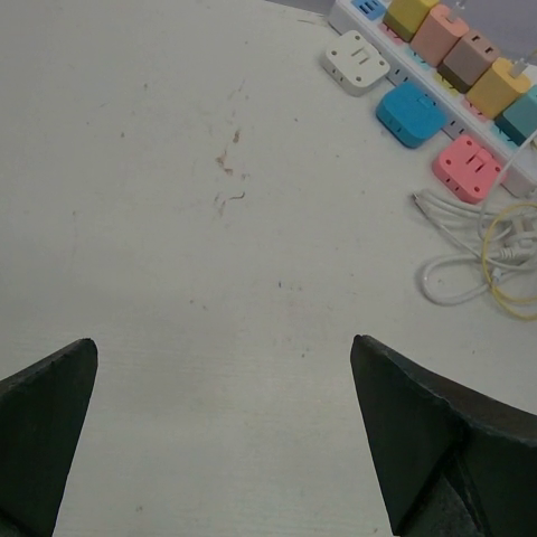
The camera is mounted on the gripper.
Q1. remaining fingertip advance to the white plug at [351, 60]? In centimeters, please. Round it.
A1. About 40cm along the axis.

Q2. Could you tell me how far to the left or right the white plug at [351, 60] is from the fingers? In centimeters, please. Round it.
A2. Roughly 12cm to the right.

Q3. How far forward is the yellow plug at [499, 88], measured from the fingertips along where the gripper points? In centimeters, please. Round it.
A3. The yellow plug at [499, 88]: 35cm.

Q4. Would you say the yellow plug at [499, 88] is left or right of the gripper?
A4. Easy: right.

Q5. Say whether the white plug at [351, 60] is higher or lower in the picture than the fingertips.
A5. The white plug at [351, 60] is higher in the picture.

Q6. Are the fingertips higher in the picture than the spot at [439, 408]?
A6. Yes.

